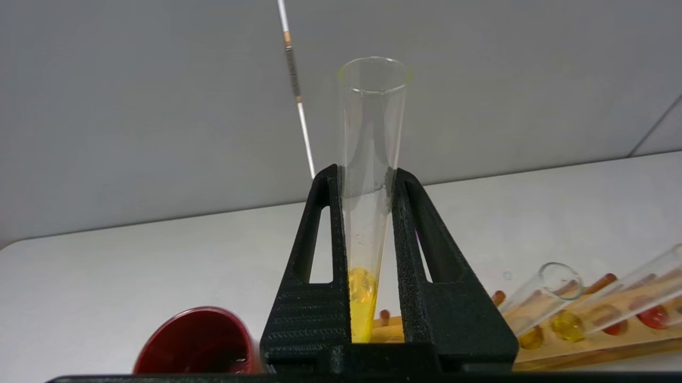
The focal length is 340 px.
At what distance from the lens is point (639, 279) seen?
9.96 inches

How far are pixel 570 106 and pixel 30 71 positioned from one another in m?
0.495

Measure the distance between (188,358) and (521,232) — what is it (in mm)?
355

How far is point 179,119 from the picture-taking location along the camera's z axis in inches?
12.46

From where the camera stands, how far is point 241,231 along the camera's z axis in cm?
40.8

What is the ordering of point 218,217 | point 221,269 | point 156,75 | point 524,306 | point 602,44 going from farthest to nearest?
point 218,217 → point 221,269 → point 602,44 → point 156,75 → point 524,306

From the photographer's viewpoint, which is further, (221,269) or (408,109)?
(221,269)

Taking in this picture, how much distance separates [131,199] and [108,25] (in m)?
0.209

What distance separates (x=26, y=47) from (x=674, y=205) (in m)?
0.641

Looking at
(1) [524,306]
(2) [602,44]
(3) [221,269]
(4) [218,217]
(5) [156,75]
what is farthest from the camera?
(4) [218,217]

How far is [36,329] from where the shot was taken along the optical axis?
1.146 feet

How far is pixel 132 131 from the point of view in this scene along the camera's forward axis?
0.320 meters

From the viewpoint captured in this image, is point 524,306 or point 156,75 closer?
point 524,306

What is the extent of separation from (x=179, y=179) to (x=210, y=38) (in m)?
0.175

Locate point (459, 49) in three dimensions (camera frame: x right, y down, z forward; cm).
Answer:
(10.4, -12.0, 29.4)

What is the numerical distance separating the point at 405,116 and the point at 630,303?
0.232 meters

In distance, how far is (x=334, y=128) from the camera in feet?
1.145

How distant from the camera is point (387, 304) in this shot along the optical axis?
340 millimetres

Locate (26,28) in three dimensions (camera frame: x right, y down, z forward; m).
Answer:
(-0.220, -0.113, 0.241)

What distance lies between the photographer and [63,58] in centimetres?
26.0

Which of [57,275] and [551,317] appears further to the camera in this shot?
[57,275]

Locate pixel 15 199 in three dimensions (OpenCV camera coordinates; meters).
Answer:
(-0.350, 0.011, 0.370)

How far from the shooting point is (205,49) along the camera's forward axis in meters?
0.268
